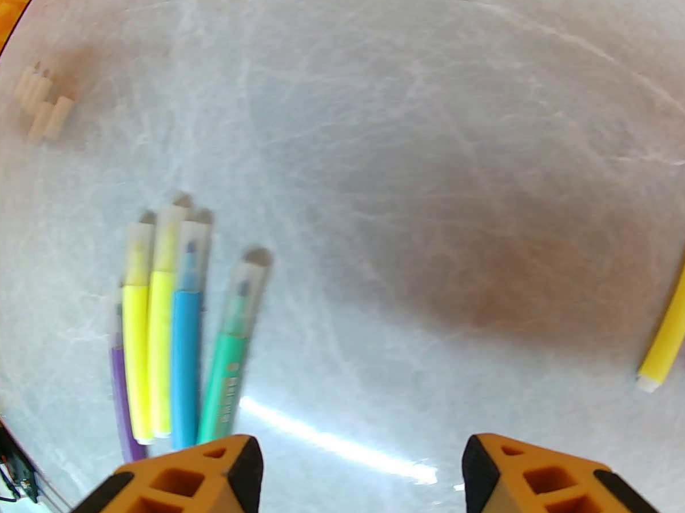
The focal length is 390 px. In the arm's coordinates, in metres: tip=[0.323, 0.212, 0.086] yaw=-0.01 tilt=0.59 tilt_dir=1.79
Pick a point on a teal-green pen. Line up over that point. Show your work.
Teal-green pen: pixel (220, 403)
Going straight down, the gripper lands at: (386, 377)
Error right in the picture ≈ -0.083 m
Error up in the picture ≈ -0.018 m
Picture right, in the arm's axes = (cos(yaw), sin(yaw)) = (cos(-0.01), sin(-0.01)) = (1.000, -0.010)
Picture up, in the arm's axes = (-sin(yaw), cos(yaw)) = (0.010, 1.000)
Move = error right × picture right + error up × picture up = -0.083 × (1.000, -0.010) + (-0.018) × (0.010, 1.000) = (-0.083, -0.017) m
Goal = tip + move = (0.323, 0.212) + (-0.083, -0.017) = (0.240, 0.195) m
Distance to move = √((-0.083)² + (-0.017)²) = 0.085 m
Lined up before moving (within 0.02 m)? 0.085 ≥ 0.02, so no
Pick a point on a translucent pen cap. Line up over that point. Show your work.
Translucent pen cap: pixel (192, 250)
Going straight down, the gripper lands at: (386, 377)
Error right in the picture ≈ -0.100 m
Error up in the picture ≈ 0.061 m
Picture right, in the arm's axes = (cos(yaw), sin(yaw)) = (cos(-0.01), sin(-0.01)) = (1.000, -0.010)
Picture up, in the arm's axes = (-sin(yaw), cos(yaw)) = (0.010, 1.000)
Move = error right × picture right + error up × picture up = -0.100 × (1.000, -0.010) + 0.061 × (0.010, 1.000) = (-0.099, 0.062) m
Goal = tip + move = (0.323, 0.212) + (-0.099, 0.062) = (0.224, 0.274) m
Distance to move = √((-0.099)² + 0.062²) = 0.117 m
Lined up before moving (within 0.02 m)? 0.117 ≥ 0.02, so no
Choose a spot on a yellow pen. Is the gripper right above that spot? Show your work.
Yellow pen: pixel (139, 240)
Going straight down, the gripper lands at: (386, 377)
Error right in the picture ≈ -0.139 m
Error up in the picture ≈ 0.068 m
Picture right, in the arm's axes = (cos(yaw), sin(yaw)) = (cos(-0.01), sin(-0.01)) = (1.000, -0.010)
Picture up, in the arm's axes = (-sin(yaw), cos(yaw)) = (0.010, 1.000)
Move = error right × picture right + error up × picture up = -0.139 × (1.000, -0.010) + 0.068 × (0.010, 1.000) = (-0.138, 0.069) m
Goal = tip + move = (0.323, 0.212) + (-0.138, 0.069) = (0.185, 0.281) m
Distance to move = √((-0.138)² + 0.069²) = 0.154 m
Lined up (within 0.02 m)? 0.154 ≥ 0.02, so no
